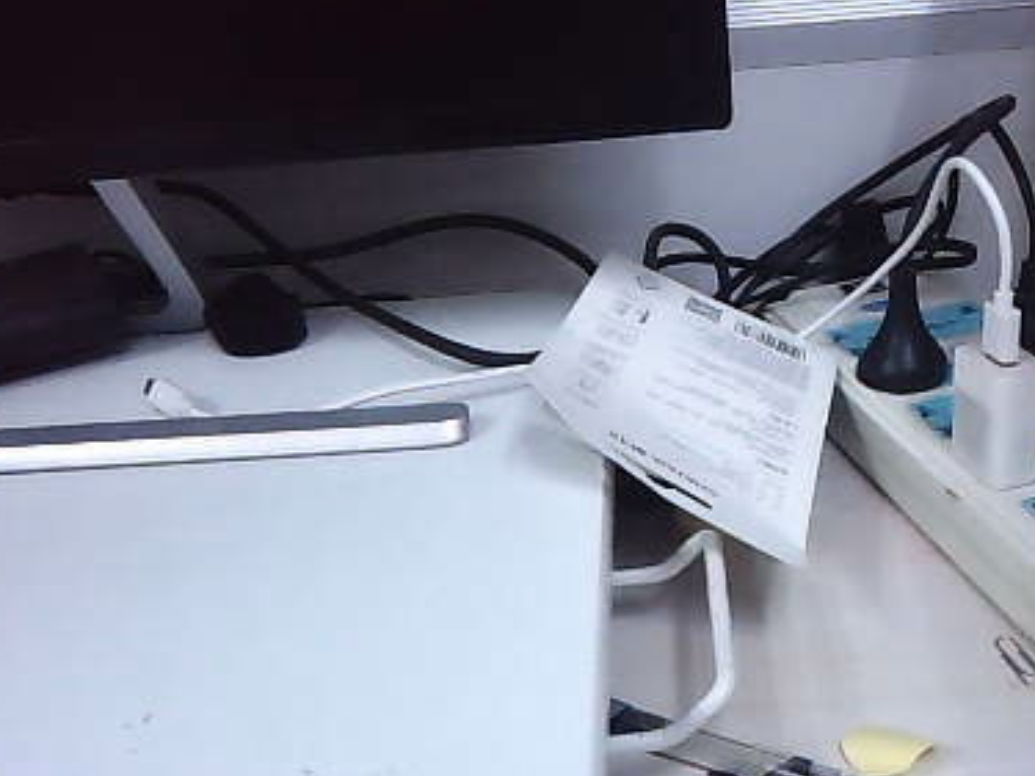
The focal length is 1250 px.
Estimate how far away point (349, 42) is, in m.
0.411
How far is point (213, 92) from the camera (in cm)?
41.8
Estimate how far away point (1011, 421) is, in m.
0.420
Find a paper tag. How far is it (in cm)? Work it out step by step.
Position in the image: (683, 385)
Endpoints: (558, 332), (818, 461)
Span in pixels = √((818 − 558)² + (461 − 332)²) = 290 px
Real span ≈ 10.7 cm
Depth = focal length × real span ÷ span in pixels = 1250 × 10.7 ÷ 290 = 46.1 cm
